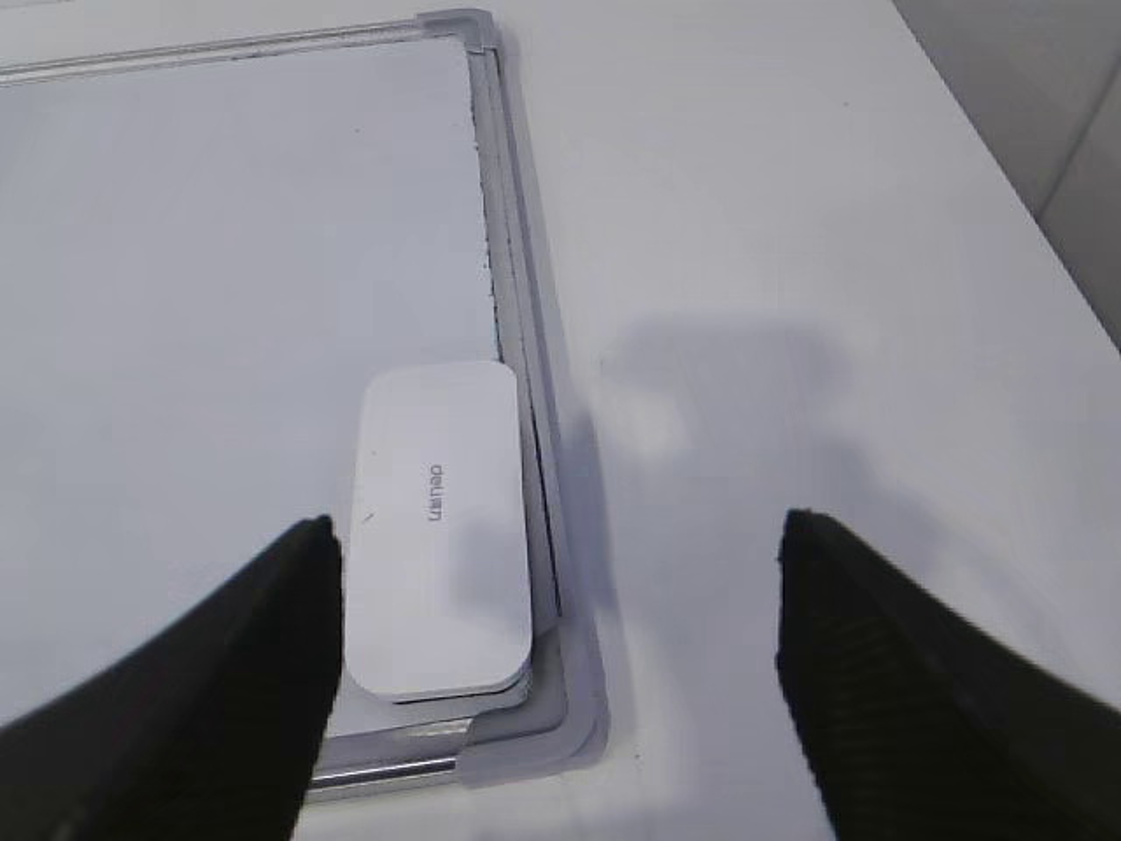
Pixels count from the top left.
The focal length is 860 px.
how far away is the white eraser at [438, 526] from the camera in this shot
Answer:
29.7 cm
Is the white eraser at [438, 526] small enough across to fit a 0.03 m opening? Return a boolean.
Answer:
false
